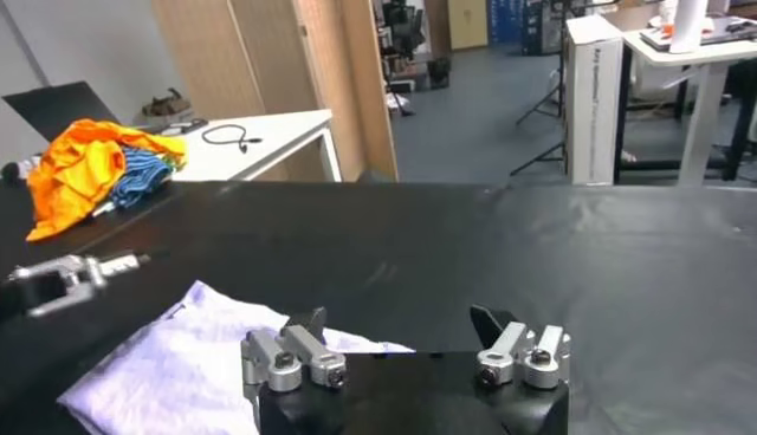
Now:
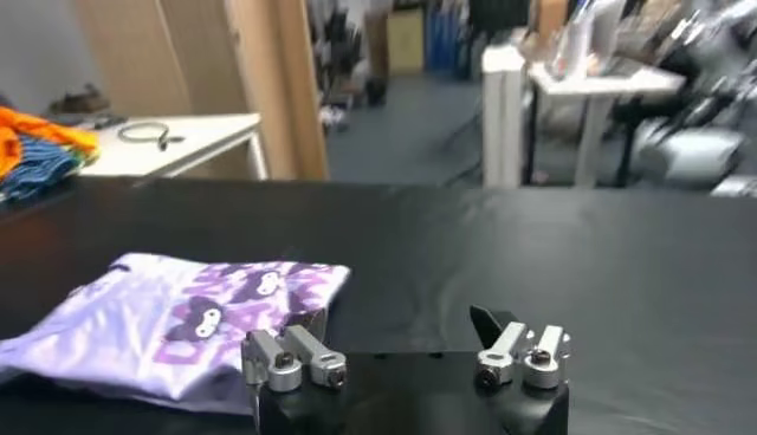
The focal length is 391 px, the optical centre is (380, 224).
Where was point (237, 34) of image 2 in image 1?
[303, 27]
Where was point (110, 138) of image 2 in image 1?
[195, 142]
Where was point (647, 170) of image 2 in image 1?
out of view
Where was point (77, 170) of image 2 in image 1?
[170, 177]
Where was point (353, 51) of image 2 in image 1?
[413, 32]
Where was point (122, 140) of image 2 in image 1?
[206, 143]
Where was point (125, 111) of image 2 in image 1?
[205, 112]
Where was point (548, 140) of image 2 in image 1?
[637, 113]
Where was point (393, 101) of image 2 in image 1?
[457, 81]
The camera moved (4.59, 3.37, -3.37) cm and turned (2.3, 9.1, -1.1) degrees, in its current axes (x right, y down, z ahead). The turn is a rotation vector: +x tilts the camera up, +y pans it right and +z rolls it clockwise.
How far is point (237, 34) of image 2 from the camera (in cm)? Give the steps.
Same point in image 1: (303, 27)
Lens distortion: small
With the camera's turn undone = (303, 27) rotated by (-2.3, -9.1, 1.1) degrees = (242, 36)
Parallax in x = 242 − 237 = 5 px, too small to triangulate
Depth ≈ 190.3 cm
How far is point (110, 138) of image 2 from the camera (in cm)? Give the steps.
Same point in image 1: (195, 142)
Lens distortion: small
With the camera's turn undone = (195, 142) rotated by (-2.3, -9.1, 1.1) degrees = (116, 147)
Parallax in y = 147 − 138 = 9 px, too small to triangulate
Depth ≈ 122.0 cm
